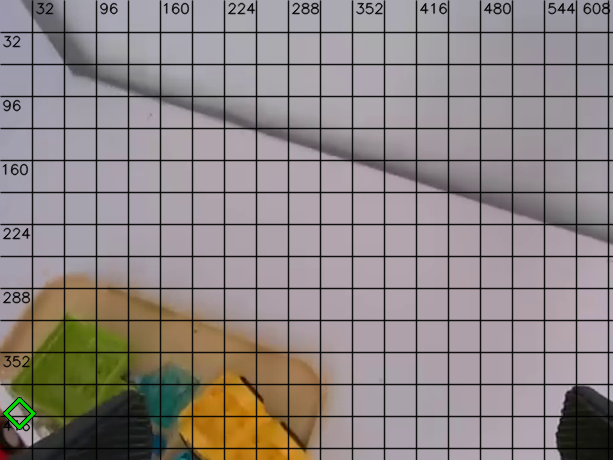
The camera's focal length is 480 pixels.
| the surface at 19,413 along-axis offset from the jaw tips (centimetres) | 19 |
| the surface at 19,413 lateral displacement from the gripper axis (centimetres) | 25 to the left |
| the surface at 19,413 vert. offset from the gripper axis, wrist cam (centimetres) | 20 down |
